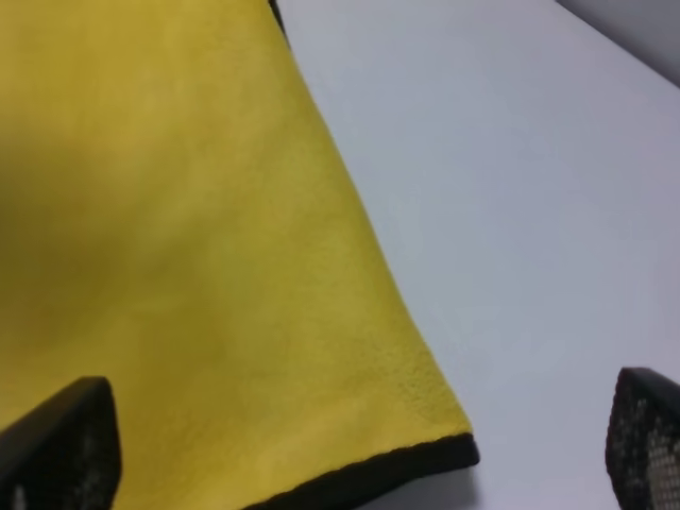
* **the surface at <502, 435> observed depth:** 24.3 cm
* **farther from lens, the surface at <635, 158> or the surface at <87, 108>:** The surface at <635, 158>
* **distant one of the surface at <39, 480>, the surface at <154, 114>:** The surface at <154, 114>
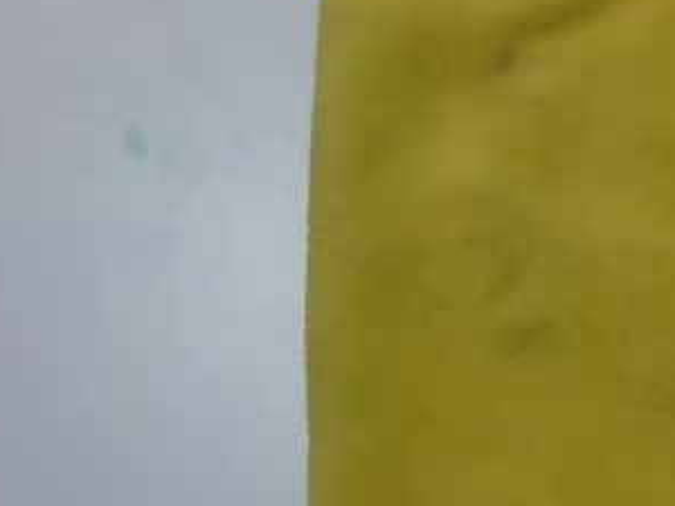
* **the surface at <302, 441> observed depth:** 32.2 cm
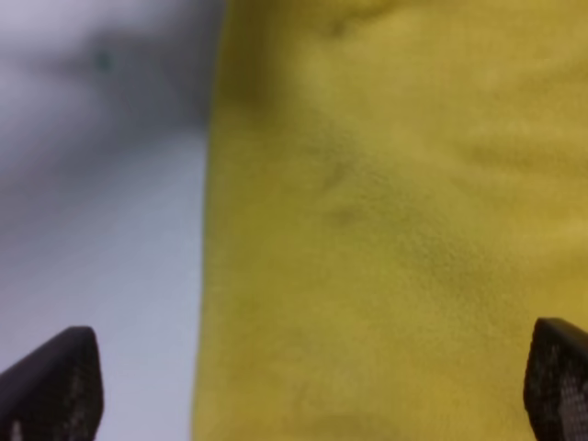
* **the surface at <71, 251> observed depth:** 18.8 cm
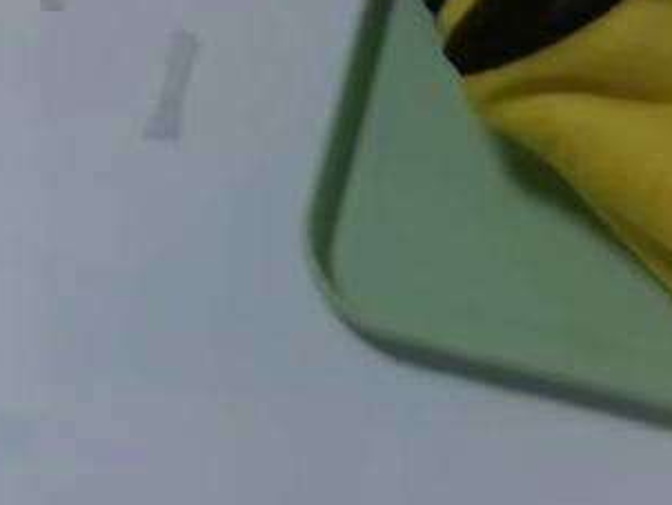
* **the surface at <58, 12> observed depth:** 40.9 cm
